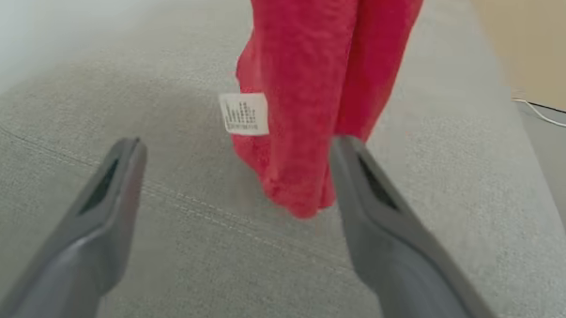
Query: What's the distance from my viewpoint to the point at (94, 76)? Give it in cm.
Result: 42.1
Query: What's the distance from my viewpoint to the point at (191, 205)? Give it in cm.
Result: 34.2
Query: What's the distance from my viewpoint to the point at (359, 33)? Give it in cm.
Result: 22.3
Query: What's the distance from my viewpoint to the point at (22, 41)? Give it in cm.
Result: 66.3
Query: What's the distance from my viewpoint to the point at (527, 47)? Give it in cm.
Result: 148.0
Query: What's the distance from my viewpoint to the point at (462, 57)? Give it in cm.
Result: 64.0
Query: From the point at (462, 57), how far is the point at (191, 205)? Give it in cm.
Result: 46.5
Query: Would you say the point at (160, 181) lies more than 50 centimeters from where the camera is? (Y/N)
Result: N
